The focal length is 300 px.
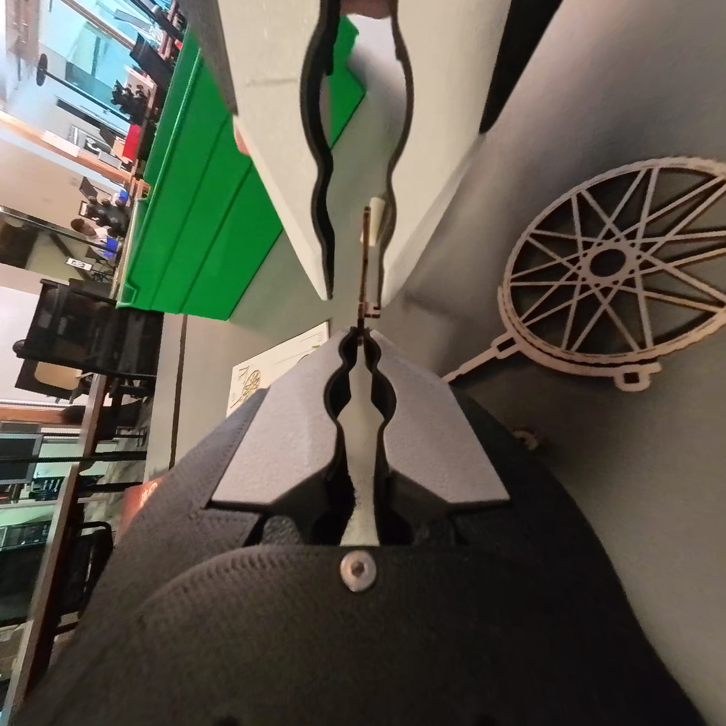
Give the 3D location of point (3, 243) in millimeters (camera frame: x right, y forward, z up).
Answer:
(-5768, 4893, 1917)

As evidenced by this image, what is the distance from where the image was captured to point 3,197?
467.6cm

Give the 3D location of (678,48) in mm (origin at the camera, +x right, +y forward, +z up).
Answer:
(102, 99, 102)

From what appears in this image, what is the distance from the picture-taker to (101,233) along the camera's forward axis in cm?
338.0

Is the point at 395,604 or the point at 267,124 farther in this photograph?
the point at 267,124

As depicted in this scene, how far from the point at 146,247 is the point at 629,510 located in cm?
34.4

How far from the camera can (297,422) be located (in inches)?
3.28

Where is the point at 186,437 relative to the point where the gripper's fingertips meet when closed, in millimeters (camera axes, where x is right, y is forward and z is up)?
(-229, 242, -112)

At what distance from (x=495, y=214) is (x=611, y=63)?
2.35 inches

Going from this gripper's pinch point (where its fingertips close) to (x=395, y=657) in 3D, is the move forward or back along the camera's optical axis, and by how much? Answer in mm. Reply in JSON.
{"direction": "back", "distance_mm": 111}

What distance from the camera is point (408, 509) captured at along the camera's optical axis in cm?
7.1

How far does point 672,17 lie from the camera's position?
101mm

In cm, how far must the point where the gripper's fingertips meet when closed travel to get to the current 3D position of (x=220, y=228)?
20.4

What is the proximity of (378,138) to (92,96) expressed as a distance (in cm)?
718.2

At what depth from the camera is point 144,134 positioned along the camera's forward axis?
327.0cm

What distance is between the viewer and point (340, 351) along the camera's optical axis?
4.48 inches

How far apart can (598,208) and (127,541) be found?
15.7 centimetres

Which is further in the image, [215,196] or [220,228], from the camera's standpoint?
[220,228]

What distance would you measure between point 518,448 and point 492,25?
98 mm

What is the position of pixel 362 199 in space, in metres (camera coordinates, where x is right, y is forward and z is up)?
(0.000, 0.211, 0.113)

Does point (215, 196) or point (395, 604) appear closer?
point (395, 604)

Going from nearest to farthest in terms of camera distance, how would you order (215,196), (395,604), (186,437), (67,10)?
(395,604) → (215,196) → (186,437) → (67,10)

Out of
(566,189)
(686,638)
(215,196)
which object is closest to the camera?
(686,638)

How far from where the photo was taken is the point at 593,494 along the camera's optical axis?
93 mm

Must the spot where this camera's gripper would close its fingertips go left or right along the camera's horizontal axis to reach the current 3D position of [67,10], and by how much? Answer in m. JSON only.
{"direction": "left", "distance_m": 4.052}

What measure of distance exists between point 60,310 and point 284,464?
2.190 metres

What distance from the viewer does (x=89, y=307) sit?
1702mm
